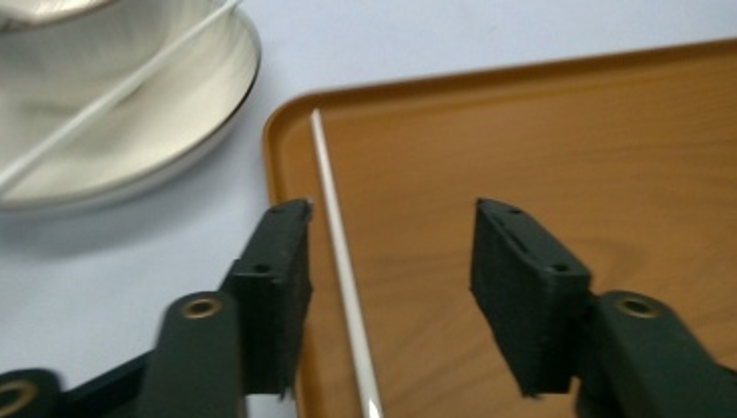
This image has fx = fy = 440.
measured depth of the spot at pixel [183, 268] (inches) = 7
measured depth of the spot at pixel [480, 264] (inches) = 4
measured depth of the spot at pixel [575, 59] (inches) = 11
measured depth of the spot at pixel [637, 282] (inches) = 7
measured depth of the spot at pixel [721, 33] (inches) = 13
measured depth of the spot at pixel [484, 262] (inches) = 4
